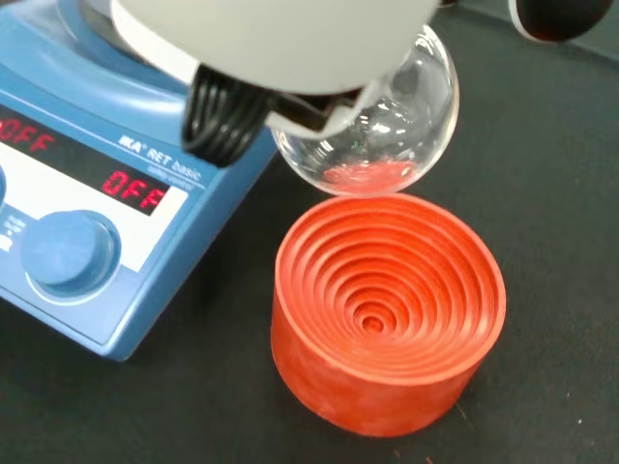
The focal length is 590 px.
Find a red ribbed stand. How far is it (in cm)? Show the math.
Pixel: (390, 302)
Opposite edges: (310, 408), (443, 210)
Apparent size = sqrt((443 - 310)^2 + (408 - 210)^2) = 239 px
True size ≈ 10.3 cm
Distance = focal length * true size / apparent size = 590 * 10.3 / 239 = 25.4 cm
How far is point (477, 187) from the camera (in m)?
0.344
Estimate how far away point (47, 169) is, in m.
0.262
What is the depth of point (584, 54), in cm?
43.7
